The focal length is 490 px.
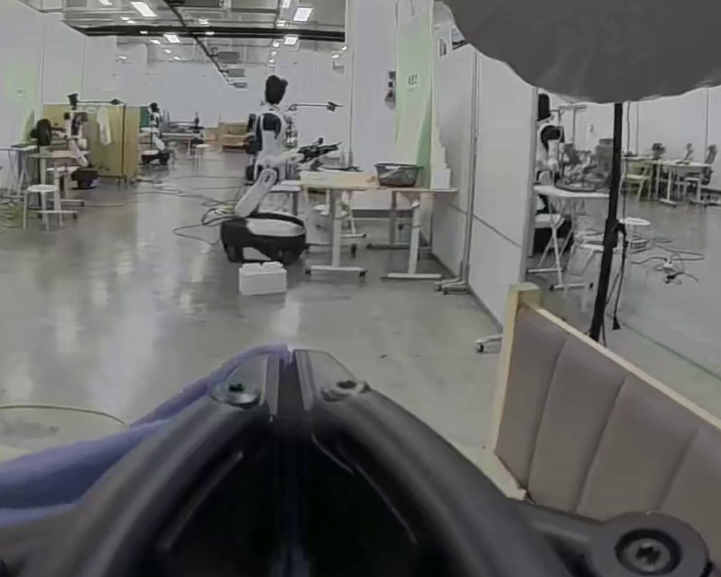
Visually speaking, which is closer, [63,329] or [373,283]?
[63,329]

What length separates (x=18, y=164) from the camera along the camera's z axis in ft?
17.36

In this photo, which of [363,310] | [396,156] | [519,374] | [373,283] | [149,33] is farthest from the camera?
[149,33]

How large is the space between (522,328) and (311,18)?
7016 mm

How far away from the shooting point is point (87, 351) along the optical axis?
2.35 meters

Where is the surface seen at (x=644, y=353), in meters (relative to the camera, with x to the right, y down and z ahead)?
(1.799, 0.516, 2.895)

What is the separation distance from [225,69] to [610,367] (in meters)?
7.32

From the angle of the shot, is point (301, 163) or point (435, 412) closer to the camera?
point (435, 412)

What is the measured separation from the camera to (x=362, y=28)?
5313 mm

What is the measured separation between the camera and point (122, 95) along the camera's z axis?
249.09 inches

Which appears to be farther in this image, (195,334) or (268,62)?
(268,62)

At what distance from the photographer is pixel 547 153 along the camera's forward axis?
457.5 centimetres

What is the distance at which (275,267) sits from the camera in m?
3.45

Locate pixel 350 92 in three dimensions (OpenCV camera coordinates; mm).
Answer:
(-85, -2270, 5435)

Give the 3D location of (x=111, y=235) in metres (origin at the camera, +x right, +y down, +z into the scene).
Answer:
(-2.494, -0.435, 4.547)

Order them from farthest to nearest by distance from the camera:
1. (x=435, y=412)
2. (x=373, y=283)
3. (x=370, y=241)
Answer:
1. (x=370, y=241)
2. (x=373, y=283)
3. (x=435, y=412)

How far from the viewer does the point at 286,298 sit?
342.3 cm

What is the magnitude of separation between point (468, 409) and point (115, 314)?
2134mm

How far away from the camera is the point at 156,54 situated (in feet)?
20.77

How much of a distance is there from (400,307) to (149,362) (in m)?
1.66

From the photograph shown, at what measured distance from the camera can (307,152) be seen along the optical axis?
3.83 metres

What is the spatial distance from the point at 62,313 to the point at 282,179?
2167 mm

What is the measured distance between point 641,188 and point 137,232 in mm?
8225
